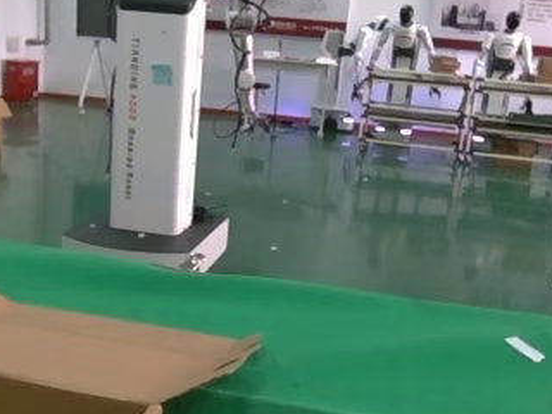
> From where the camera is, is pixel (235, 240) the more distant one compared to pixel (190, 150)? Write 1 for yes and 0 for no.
1
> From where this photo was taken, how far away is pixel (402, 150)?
6.11 meters.
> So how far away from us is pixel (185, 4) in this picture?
2.40 meters.
